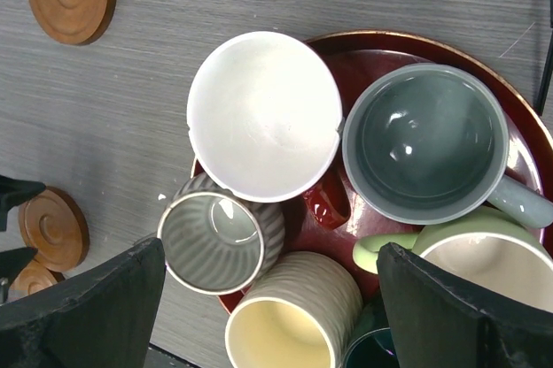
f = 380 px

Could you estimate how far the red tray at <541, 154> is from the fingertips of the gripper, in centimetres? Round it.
22 cm
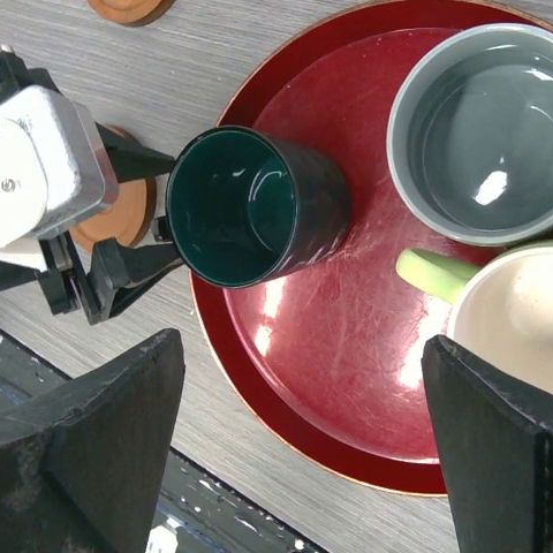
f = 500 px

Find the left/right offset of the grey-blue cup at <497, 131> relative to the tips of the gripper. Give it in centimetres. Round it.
right 11 cm
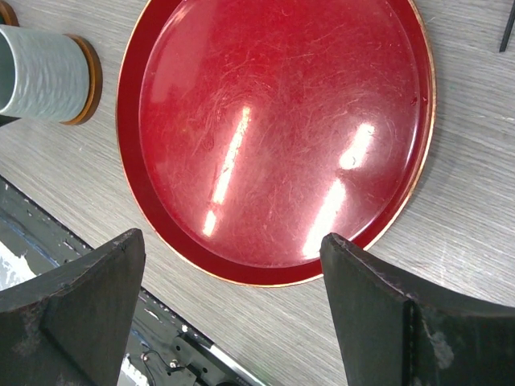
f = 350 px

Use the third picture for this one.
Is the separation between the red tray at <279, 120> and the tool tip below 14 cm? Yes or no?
no
